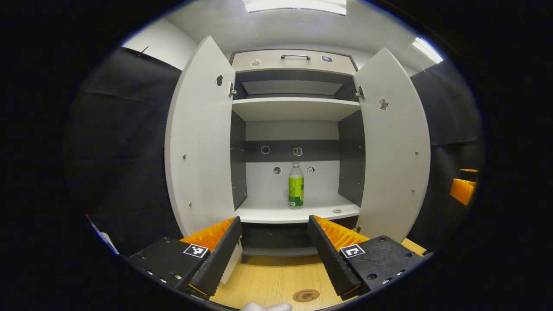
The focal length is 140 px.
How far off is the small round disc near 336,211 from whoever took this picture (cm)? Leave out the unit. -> 46.8
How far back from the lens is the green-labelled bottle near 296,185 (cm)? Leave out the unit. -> 51.2
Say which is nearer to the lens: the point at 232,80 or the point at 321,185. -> point at 232,80
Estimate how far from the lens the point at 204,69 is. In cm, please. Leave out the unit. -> 21.8
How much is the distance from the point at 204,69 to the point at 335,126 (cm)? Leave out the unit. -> 63.1
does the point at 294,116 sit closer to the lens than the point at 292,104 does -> no
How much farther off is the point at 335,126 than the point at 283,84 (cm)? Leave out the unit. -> 11.0
